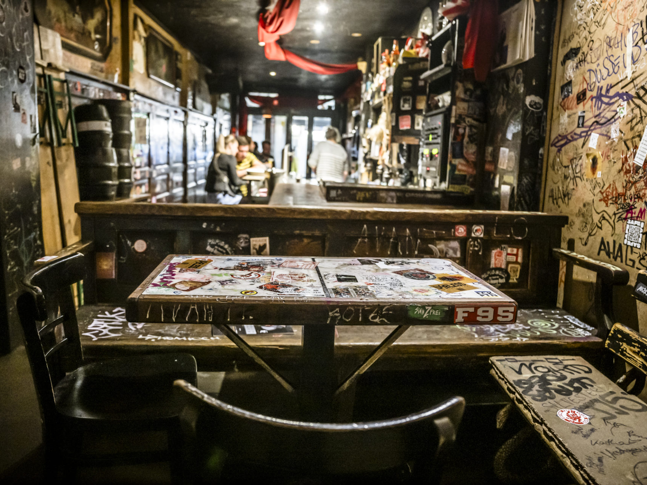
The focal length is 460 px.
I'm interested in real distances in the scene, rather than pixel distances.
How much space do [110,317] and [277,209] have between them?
1081 mm

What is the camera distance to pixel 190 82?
366 inches

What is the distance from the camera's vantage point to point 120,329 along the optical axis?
2.30 m

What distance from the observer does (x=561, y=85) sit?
10.5ft

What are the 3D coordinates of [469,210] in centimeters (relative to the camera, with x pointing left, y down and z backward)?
(-89, -20, -287)

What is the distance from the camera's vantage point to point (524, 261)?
294 centimetres

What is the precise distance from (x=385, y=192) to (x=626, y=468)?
293 centimetres

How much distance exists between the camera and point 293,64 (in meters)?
11.0

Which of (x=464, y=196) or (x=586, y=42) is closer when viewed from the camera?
(x=586, y=42)

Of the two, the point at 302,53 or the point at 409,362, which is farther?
the point at 302,53

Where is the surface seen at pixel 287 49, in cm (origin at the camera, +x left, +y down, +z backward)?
(70, -379, -905)

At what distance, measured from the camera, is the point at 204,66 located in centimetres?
1054

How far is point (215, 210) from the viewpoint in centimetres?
265

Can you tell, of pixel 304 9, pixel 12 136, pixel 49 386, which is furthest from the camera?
pixel 304 9

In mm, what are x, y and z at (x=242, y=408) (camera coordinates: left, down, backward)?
(449, 919, -2551)

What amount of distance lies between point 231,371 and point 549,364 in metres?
1.49

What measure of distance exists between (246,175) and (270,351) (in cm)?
683

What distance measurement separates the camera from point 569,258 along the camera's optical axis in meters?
2.70

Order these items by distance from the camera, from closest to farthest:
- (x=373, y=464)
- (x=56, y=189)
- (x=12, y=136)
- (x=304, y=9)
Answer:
(x=373, y=464) < (x=12, y=136) < (x=56, y=189) < (x=304, y=9)

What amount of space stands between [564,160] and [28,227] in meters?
3.69

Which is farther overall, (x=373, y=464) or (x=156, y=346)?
(x=156, y=346)

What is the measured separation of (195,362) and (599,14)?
3000mm

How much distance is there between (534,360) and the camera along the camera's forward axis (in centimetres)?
210
